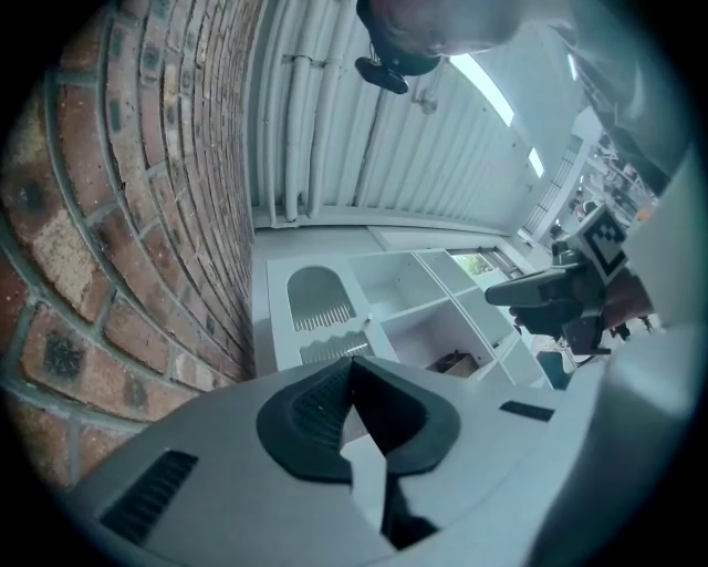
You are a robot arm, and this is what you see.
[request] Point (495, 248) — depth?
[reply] About 3.28 m
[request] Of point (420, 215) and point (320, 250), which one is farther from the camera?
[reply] Point (420, 215)
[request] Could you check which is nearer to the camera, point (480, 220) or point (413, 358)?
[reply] Point (413, 358)
